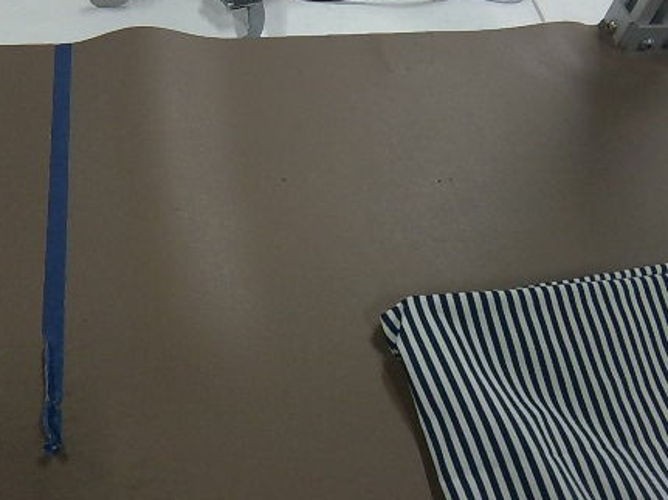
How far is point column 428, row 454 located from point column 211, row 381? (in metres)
Best guess: 0.105 metres.
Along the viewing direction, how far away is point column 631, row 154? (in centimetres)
The camera is 45.0 centimetres from point column 631, row 154.
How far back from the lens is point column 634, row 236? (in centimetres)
Depth: 41.7 centimetres.
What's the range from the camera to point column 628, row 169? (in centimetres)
Roughly 44.4 centimetres from the viewpoint.
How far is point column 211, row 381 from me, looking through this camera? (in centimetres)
It's about 34.0 centimetres away.
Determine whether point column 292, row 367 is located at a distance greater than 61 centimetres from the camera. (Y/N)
N
